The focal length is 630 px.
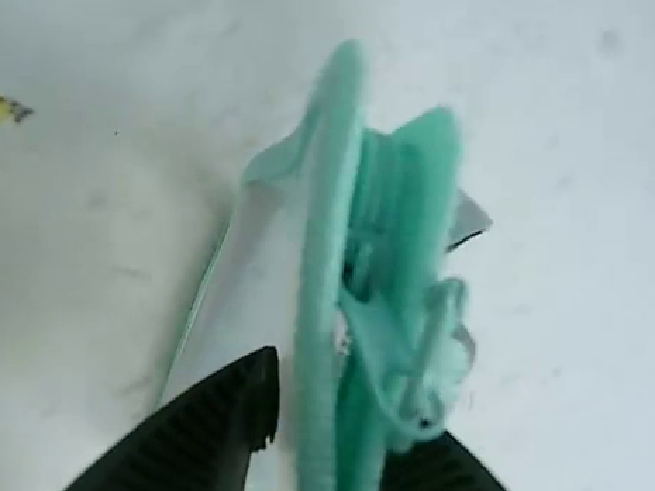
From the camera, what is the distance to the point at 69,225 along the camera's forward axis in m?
0.262

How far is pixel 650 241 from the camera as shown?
34.3 centimetres

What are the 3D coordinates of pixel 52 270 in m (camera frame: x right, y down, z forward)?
(-0.113, 0.010, 0.262)

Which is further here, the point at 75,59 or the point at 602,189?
the point at 602,189

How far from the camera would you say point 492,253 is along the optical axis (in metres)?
0.318

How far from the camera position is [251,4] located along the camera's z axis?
276 mm

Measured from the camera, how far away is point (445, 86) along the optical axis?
0.997 ft

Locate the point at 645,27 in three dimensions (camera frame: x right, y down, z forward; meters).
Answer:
(0.163, -0.111, 0.330)

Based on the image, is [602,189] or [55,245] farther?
[602,189]

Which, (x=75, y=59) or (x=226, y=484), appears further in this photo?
(x=75, y=59)

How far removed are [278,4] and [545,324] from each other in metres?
0.204

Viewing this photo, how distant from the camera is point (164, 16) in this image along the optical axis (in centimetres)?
26.6

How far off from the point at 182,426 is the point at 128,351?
6.99 inches

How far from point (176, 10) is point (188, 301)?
4.84 inches

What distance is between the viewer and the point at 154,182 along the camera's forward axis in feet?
0.885

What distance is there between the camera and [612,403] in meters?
0.345

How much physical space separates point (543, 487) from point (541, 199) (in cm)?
15.4

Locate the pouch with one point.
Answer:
[331, 208]
